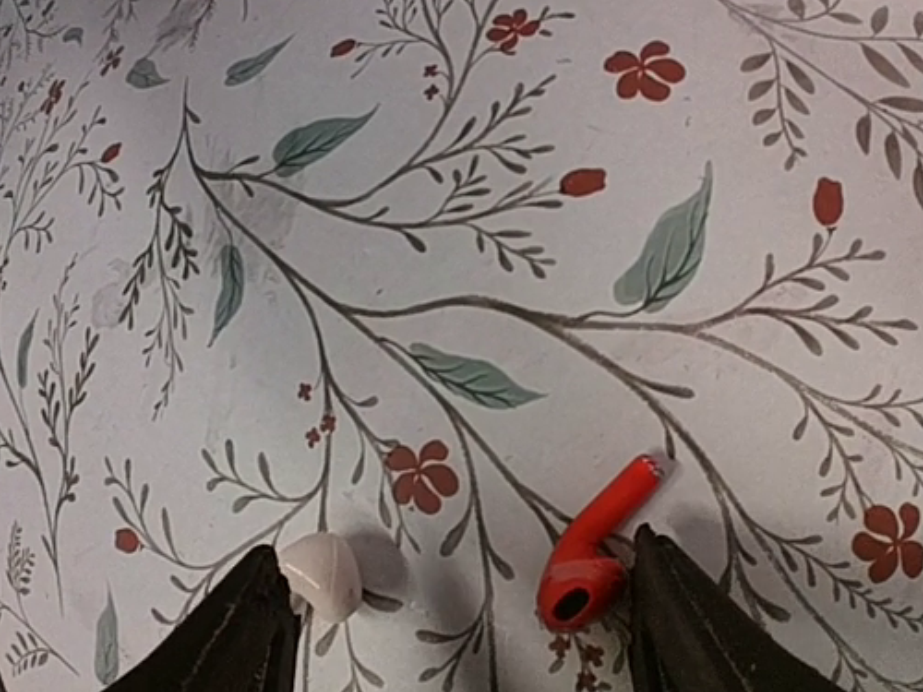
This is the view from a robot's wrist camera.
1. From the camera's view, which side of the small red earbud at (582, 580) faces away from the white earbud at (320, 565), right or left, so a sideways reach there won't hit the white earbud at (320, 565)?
right
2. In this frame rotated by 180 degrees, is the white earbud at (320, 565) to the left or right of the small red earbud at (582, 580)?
right
